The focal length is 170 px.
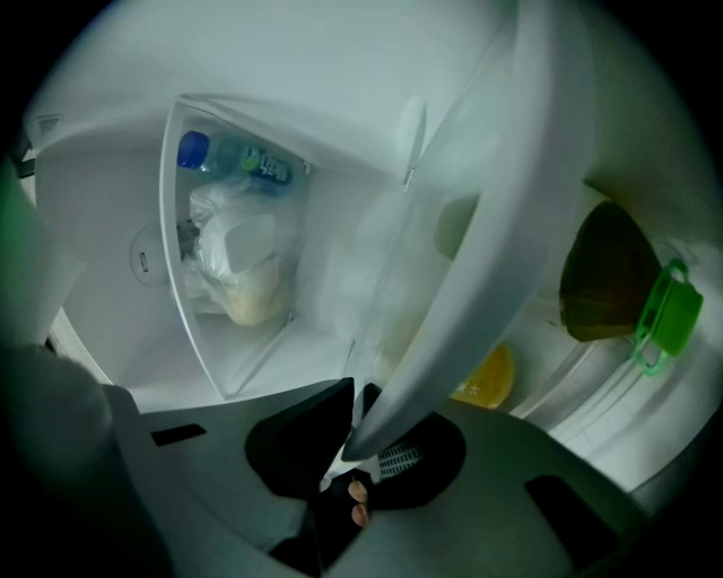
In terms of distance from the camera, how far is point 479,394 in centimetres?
13.9

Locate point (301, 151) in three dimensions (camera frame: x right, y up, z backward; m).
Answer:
(-0.095, 0.223, -0.220)

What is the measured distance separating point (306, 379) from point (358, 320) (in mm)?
191

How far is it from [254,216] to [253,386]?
30.7 centimetres

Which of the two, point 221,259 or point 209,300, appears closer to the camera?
point 221,259

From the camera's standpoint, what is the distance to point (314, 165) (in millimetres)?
289

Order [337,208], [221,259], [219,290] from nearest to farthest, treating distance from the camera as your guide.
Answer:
[221,259] → [219,290] → [337,208]

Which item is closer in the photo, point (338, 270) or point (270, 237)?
point (270, 237)

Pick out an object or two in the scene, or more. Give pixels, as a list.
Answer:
- green-capped bottle (616,282)

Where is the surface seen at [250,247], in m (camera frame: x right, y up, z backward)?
(-0.168, 0.067, -0.230)

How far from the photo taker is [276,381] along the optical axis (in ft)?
0.995

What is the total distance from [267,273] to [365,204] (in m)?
0.235

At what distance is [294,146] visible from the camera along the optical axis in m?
0.197

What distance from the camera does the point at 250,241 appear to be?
0.225m

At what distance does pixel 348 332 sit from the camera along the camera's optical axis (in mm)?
461

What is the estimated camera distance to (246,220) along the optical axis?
0.205m

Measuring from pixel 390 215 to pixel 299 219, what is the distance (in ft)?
0.637

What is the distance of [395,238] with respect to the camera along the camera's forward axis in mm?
339
